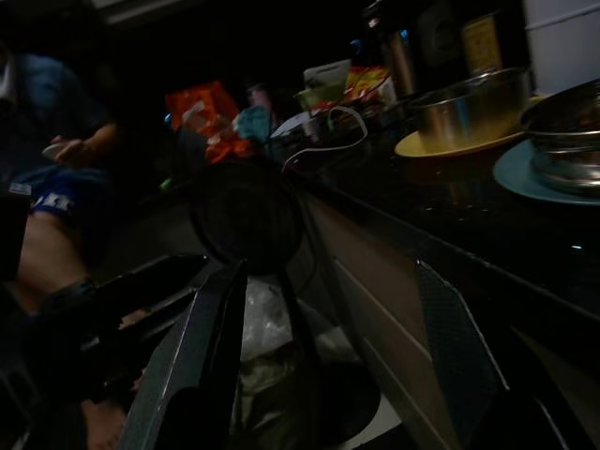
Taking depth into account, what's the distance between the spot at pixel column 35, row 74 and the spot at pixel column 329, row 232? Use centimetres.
93.8 centimetres
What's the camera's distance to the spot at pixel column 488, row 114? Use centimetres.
42.9 centimetres
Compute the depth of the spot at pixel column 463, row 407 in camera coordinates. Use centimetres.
7.8 centimetres
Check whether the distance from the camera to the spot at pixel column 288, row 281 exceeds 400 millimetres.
yes
